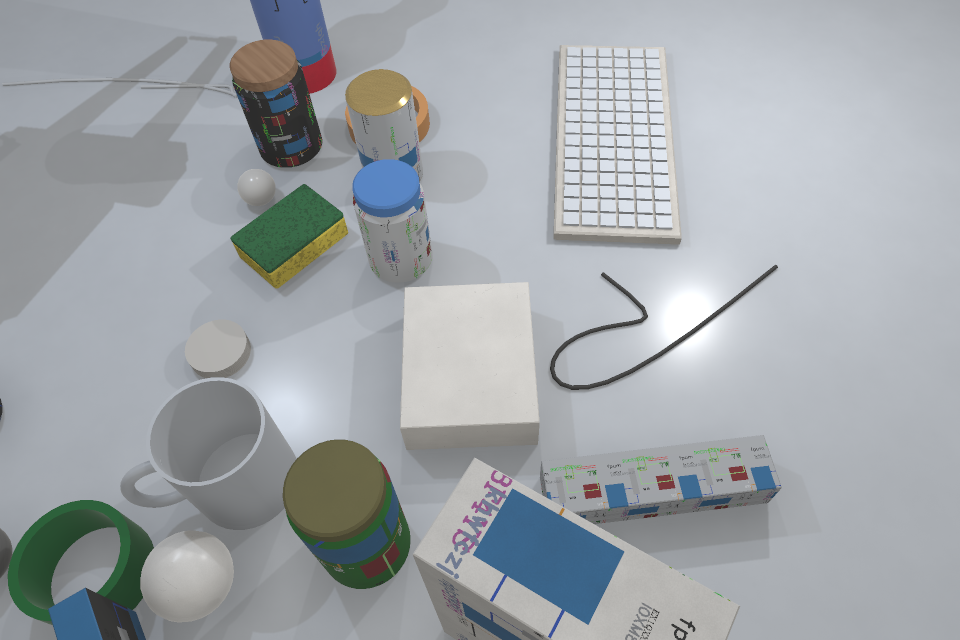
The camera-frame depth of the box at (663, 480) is 59.2 cm.
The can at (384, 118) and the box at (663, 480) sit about 42.3 cm from each other.
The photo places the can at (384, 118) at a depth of 72.0 cm.
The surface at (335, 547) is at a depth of 49.0 cm.
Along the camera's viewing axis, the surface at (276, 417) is 67.6 cm out.
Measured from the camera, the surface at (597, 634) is 36.1 cm away.
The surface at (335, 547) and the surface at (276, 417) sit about 21.5 cm from each other.
